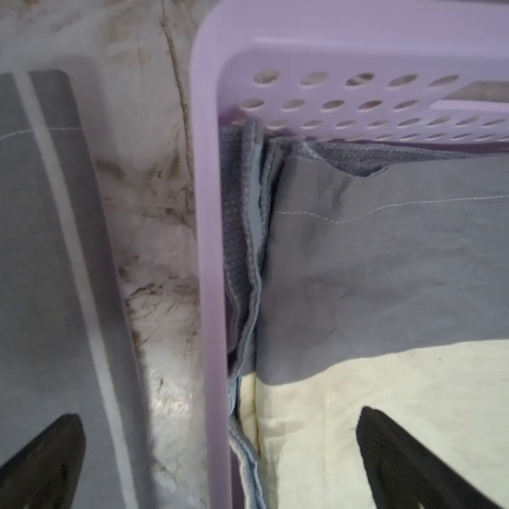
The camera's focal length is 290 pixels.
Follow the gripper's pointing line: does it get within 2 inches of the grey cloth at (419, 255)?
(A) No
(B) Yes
A
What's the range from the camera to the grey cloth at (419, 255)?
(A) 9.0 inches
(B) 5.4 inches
B
